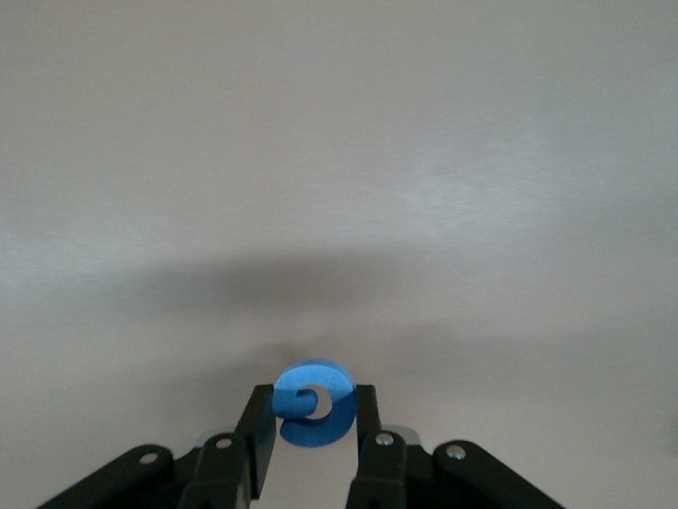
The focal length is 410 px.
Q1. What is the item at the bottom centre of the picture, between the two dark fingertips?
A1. A blue letter G

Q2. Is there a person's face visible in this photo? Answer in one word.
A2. No

Q3. Guess how far point (163,282) is from the lens. Use centimeters.
A3. ~22.6 centimetres

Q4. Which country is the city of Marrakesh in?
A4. Marrakesh is in Morocco.

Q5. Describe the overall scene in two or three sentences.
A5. A black two-fingered gripper reaches in from the bottom of the frame and holds a small blue foam-like piece shaped like a letter G between its tips. Behind it is a plain, pale grey surface with soft shadows and faint patches of reflected light.

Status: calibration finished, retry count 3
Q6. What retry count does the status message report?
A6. The status message reports a retry count of 3.

